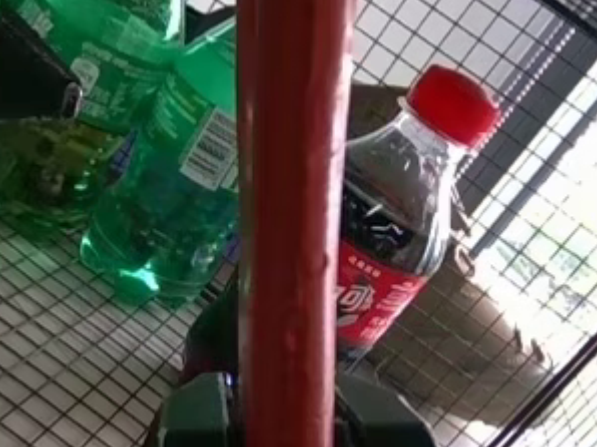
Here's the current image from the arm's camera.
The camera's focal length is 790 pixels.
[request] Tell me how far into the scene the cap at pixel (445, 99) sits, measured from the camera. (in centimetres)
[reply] ~25 cm
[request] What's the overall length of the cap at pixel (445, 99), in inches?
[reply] ~1 in
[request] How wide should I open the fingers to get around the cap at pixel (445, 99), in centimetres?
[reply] ~2 cm
